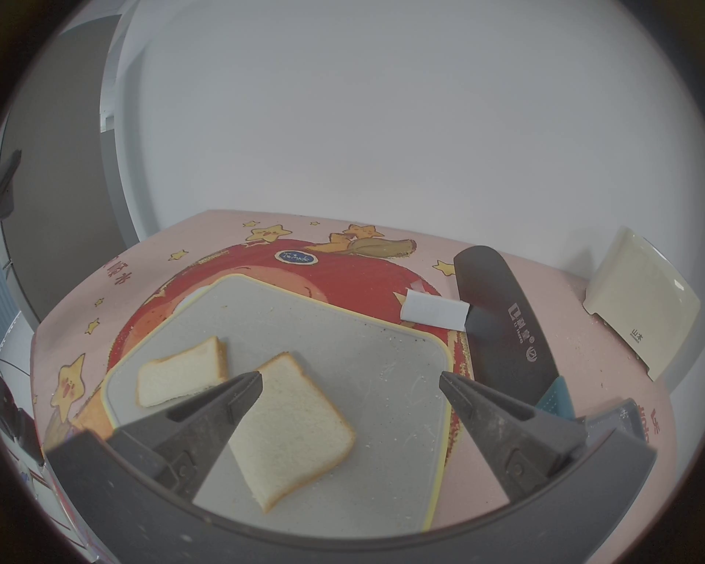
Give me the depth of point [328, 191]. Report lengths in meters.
0.373 meters

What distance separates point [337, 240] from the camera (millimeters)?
313 millimeters

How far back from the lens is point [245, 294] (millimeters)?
188 millimeters

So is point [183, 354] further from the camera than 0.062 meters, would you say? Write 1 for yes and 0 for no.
1

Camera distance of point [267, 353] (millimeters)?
134 millimeters

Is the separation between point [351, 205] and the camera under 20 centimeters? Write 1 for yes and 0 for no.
0

